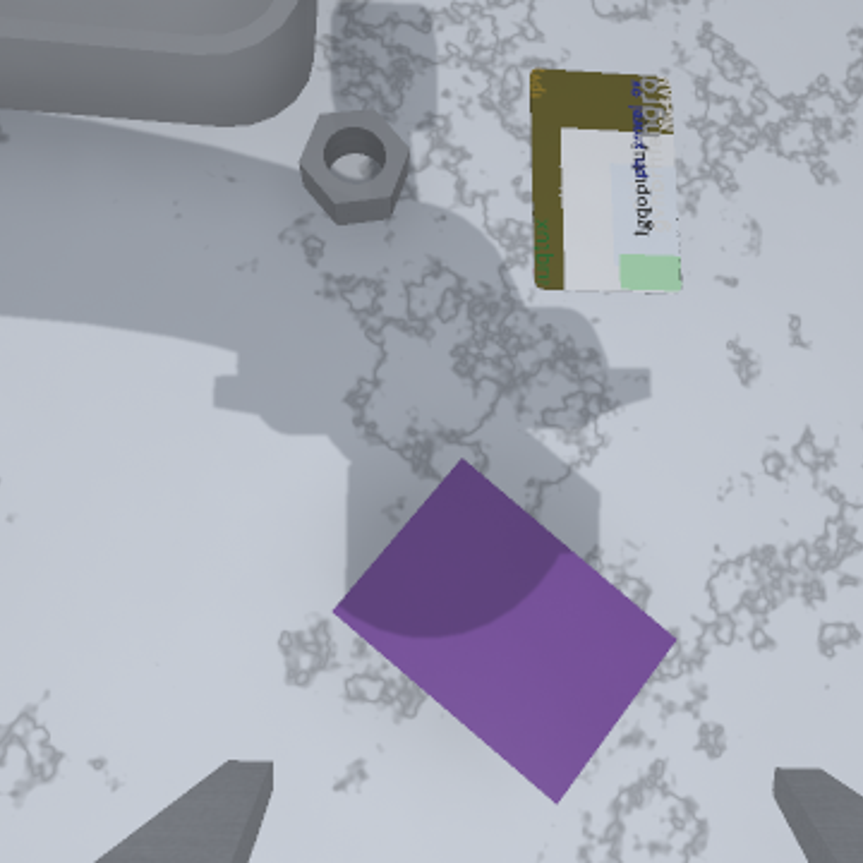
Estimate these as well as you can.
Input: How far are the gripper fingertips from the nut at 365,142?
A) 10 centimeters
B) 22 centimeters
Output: B) 22 centimeters
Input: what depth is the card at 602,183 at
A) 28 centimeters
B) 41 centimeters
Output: A) 28 centimeters
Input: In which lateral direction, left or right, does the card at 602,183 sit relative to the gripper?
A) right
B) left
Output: A) right
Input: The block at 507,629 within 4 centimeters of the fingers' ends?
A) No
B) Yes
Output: A) No
